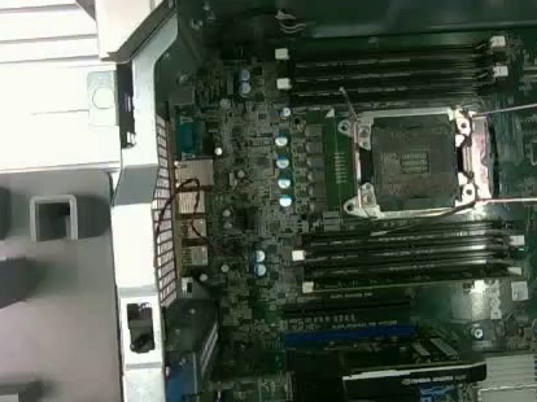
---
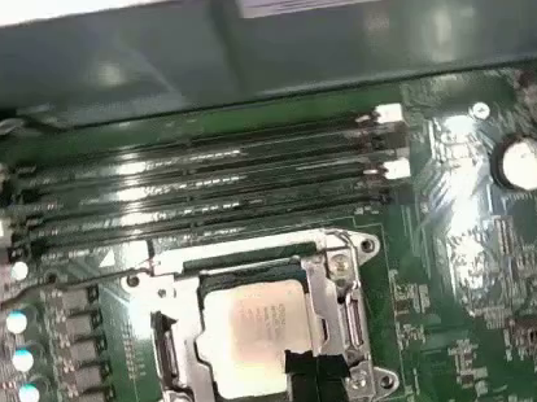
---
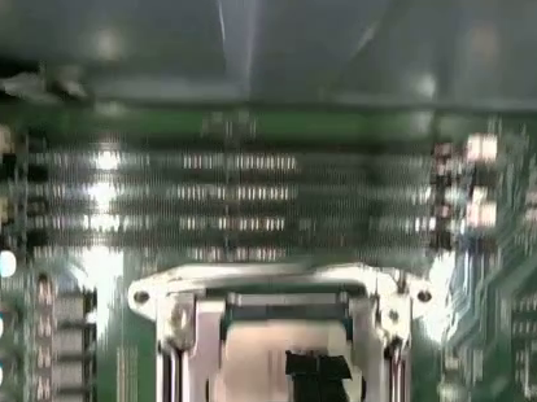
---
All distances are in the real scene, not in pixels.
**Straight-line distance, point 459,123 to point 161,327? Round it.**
5in.

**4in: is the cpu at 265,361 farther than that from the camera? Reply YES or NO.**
YES.

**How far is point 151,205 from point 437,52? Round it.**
4in.

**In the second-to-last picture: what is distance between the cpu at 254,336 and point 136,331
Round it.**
2in.

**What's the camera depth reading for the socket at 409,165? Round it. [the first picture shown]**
14in.

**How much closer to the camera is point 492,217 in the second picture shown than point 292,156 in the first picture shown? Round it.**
6in.

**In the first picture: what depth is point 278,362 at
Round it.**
14in.

